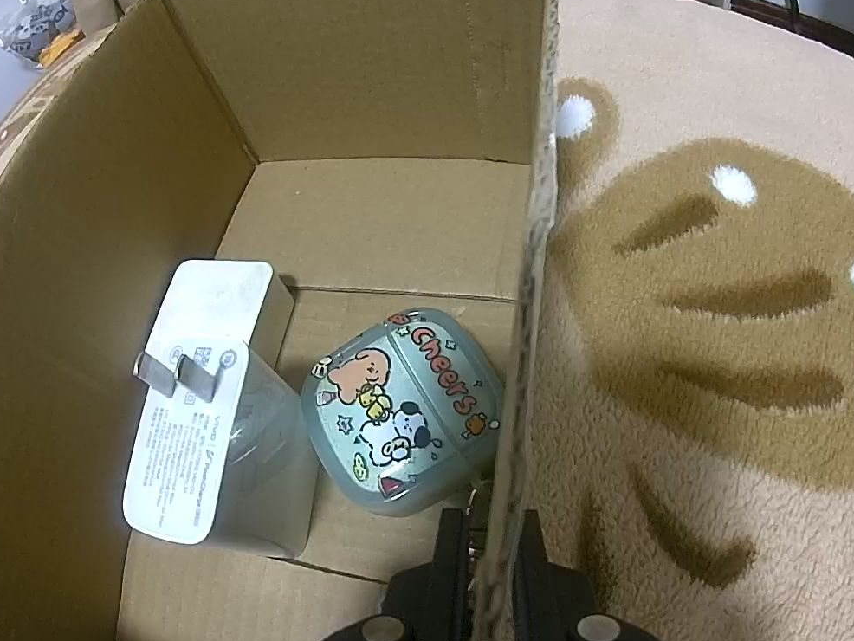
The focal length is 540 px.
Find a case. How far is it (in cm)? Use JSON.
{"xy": [404, 411], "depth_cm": 14.8}
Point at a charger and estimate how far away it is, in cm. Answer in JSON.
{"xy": [197, 411], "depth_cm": 11.4}
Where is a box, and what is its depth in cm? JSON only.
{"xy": [349, 65], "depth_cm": 16.8}
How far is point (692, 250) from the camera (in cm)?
19.0
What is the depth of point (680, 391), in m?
0.169
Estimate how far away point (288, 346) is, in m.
0.186
